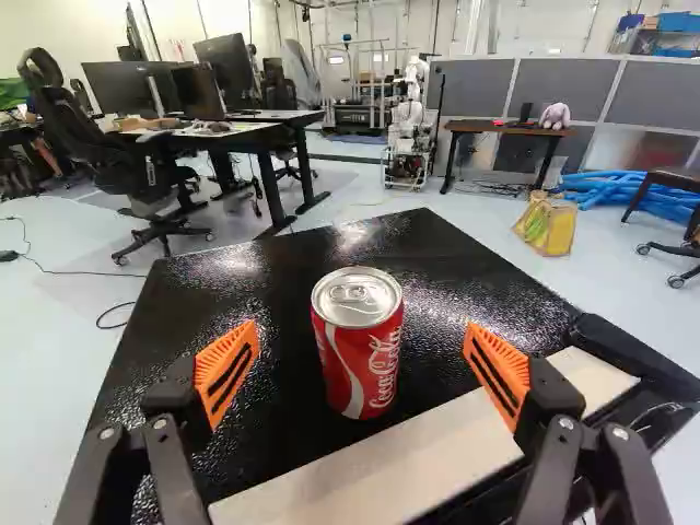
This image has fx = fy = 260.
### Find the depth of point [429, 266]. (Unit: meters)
0.357

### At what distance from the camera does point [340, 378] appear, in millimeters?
170

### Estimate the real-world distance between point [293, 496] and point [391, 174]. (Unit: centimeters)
300.1

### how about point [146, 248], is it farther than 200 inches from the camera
No.

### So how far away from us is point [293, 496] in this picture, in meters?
0.160

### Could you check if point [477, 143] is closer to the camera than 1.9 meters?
No.

